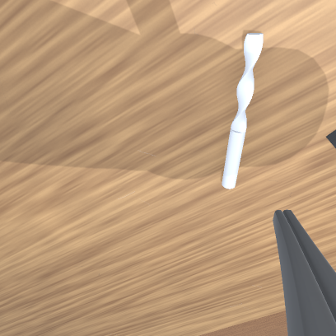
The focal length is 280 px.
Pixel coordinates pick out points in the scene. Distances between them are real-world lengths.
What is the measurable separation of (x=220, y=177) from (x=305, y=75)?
0.299 feet

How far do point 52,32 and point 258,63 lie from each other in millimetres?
118

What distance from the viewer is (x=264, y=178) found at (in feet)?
0.708

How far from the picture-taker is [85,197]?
233 mm

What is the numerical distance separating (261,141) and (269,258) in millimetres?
139

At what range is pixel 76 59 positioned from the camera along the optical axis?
16.9cm

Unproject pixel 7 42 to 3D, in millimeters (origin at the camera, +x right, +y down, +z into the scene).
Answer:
(-91, -71, 165)

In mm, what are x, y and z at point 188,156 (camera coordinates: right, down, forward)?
(15, -8, 206)

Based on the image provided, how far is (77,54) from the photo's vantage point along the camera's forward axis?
0.167 metres

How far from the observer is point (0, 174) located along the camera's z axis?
0.221 metres

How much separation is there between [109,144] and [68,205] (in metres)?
0.072

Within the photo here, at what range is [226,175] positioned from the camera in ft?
0.669

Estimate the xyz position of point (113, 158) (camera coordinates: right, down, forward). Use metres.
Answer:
(-0.039, -0.007, 0.209)

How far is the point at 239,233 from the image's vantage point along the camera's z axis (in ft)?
0.833

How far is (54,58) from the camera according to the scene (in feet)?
0.555

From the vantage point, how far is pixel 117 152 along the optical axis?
0.676ft
